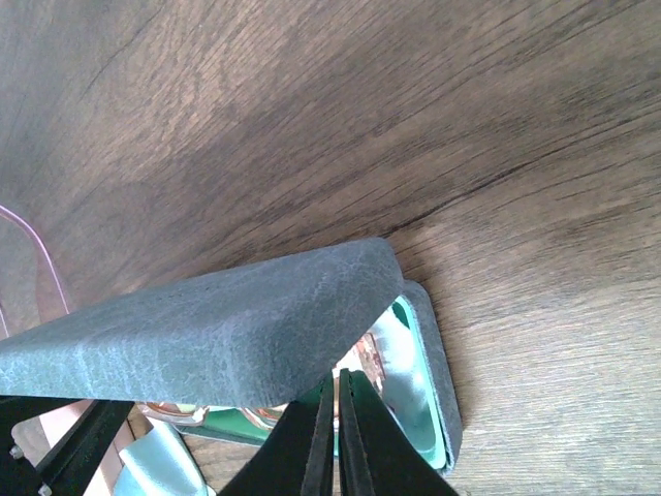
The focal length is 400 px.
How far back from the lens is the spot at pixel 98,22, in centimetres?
Looks like 19.8 centimetres.
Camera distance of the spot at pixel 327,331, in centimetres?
Estimated at 8.7 centimetres.
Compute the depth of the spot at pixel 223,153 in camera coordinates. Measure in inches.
Maybe 6.9 inches.
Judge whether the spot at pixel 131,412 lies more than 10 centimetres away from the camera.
yep
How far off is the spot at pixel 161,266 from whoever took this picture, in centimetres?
Maybe 22.0 centimetres.
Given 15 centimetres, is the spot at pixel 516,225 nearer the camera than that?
yep
